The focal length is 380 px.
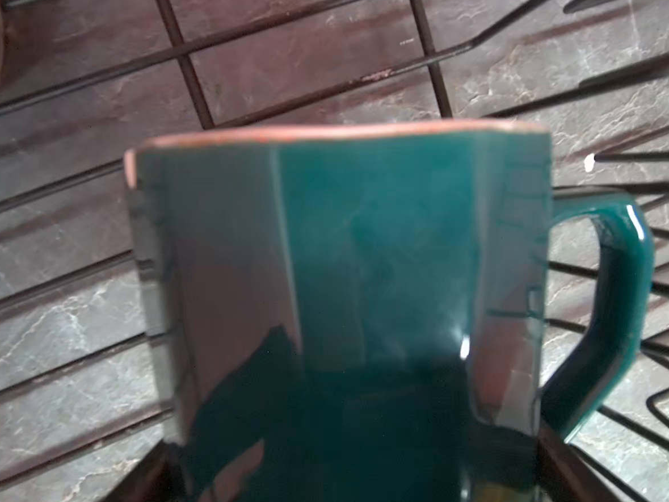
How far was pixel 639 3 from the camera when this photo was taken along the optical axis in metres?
0.16

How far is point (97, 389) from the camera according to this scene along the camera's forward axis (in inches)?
6.13

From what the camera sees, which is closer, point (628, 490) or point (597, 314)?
point (597, 314)

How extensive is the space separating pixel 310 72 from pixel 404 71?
0.04 metres

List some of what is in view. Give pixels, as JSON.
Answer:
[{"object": "teal mug", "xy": [346, 296]}]

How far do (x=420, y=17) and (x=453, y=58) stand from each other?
0.02m

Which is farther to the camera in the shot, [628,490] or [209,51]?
[628,490]

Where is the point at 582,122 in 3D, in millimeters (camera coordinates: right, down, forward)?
(112, -54, 163)

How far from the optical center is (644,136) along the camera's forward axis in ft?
0.55

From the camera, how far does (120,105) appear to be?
141 mm

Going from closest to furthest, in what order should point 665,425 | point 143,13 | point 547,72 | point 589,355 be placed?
1. point 589,355
2. point 143,13
3. point 547,72
4. point 665,425

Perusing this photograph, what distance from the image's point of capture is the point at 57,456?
15.8cm

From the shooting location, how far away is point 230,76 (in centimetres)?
14.4

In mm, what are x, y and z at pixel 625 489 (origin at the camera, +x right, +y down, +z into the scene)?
(149, 113, 195)

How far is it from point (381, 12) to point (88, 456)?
198 mm

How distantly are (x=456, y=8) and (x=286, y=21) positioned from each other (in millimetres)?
70

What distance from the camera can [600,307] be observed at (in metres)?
0.10

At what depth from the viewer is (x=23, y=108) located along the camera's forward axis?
138 mm
